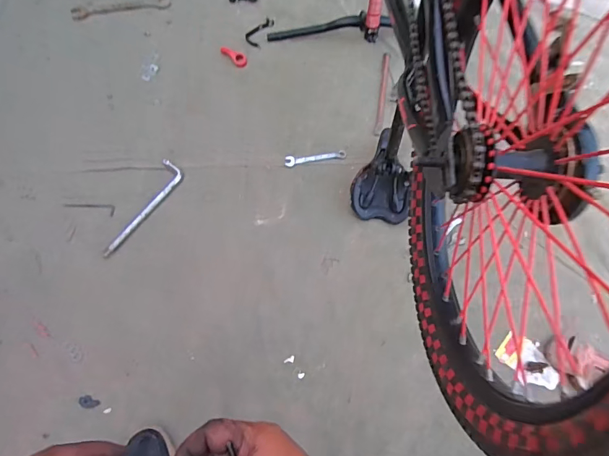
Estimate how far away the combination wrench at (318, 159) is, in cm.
95.7
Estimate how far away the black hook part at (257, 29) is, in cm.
116.5
